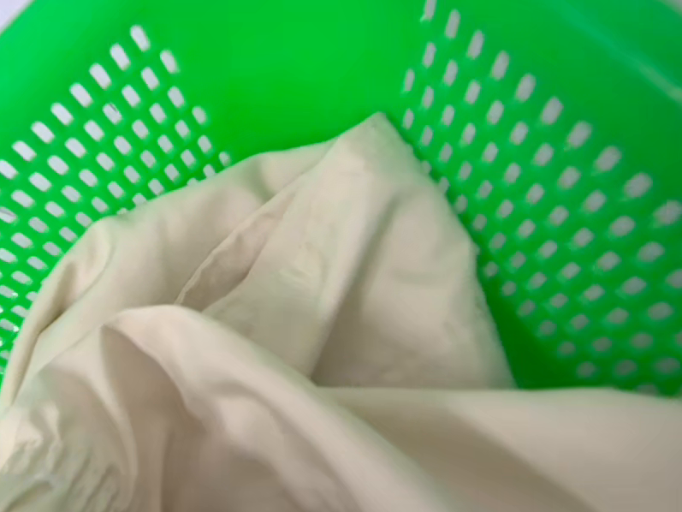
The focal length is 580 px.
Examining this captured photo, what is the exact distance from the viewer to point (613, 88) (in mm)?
132

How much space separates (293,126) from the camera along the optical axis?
19.5 centimetres

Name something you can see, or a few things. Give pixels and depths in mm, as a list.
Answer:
- cream shorts (268,408): 111 mm

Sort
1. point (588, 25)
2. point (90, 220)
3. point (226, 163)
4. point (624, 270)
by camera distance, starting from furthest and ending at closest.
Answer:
point (226, 163), point (90, 220), point (624, 270), point (588, 25)

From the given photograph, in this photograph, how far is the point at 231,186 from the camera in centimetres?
17.7

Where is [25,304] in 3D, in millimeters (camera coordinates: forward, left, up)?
(174, 106, -14)

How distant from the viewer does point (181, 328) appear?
11.6 cm

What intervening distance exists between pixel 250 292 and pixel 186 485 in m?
0.057

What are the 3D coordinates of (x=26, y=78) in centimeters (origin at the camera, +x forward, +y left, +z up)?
(14.0, 8.2, 4.4)

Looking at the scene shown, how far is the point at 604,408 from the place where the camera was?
123 millimetres

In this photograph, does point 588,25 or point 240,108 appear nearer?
point 588,25

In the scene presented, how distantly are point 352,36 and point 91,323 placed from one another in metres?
0.104

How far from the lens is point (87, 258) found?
166mm

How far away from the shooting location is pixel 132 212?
0.172 meters

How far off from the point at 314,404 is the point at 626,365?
3.65 inches

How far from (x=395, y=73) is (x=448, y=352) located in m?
0.071

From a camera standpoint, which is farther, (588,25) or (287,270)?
(287,270)

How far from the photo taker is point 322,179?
16.9 centimetres
